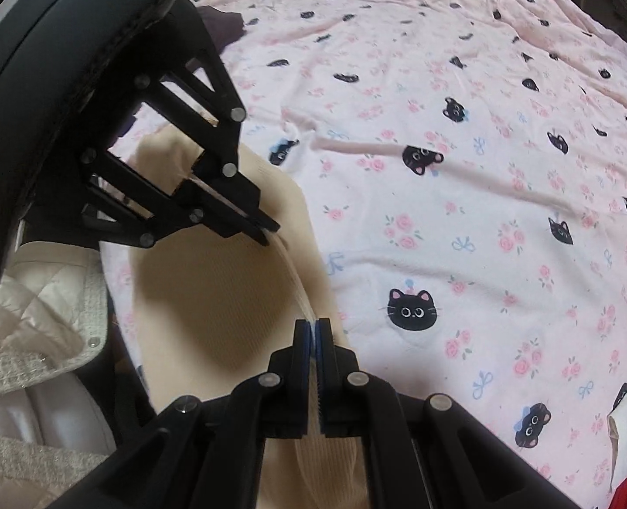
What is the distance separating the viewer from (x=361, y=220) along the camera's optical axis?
0.593 feet

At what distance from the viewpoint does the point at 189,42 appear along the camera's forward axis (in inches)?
3.13

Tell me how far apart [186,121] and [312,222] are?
111 mm

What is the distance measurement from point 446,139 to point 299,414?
0.782 feet

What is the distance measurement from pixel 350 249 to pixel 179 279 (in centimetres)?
11.6

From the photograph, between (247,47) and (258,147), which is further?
(247,47)

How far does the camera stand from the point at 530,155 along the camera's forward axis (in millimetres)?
185

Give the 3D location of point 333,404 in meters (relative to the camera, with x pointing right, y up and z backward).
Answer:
(0.006, -0.045, -0.072)

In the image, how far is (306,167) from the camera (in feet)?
0.690

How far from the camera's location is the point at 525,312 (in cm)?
14.1

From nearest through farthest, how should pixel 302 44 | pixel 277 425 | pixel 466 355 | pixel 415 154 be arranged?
pixel 277 425 < pixel 466 355 < pixel 415 154 < pixel 302 44

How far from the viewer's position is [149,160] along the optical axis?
0.225m

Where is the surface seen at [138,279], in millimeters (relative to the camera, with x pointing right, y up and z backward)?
(-134, -18, -173)

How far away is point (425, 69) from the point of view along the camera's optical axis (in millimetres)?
258

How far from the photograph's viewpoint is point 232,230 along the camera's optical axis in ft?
0.458

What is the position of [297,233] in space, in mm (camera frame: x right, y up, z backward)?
(-10, 14, -174)

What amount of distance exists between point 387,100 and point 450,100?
0.233ft

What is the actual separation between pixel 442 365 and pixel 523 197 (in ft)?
0.489

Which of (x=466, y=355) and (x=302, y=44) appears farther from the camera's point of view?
(x=302, y=44)

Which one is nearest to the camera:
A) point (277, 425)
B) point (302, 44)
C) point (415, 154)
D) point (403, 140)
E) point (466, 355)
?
point (277, 425)

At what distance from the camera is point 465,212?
17.7cm

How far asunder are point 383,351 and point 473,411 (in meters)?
0.075
